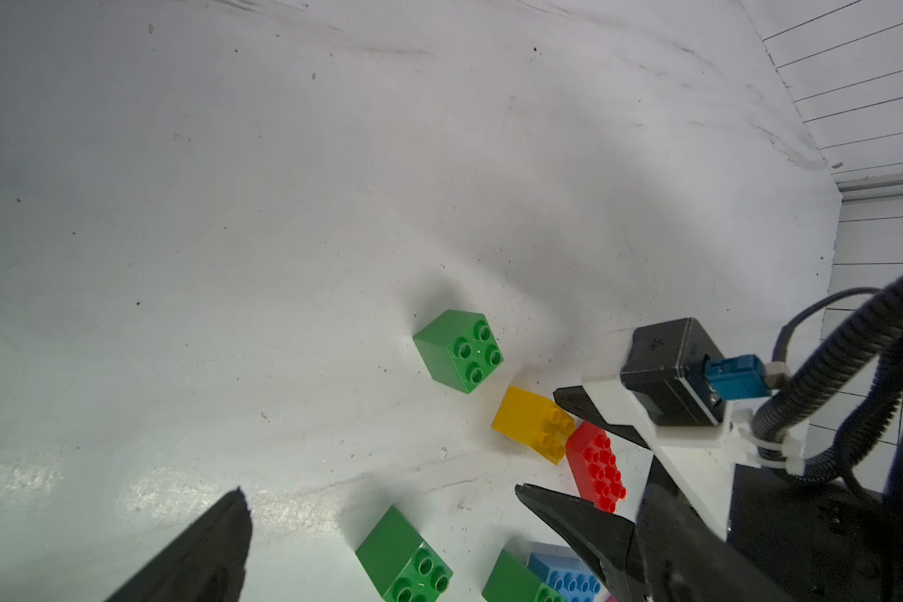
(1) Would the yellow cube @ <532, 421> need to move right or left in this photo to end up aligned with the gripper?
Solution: Left.
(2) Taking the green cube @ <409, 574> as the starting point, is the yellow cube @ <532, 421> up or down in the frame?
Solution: Up.
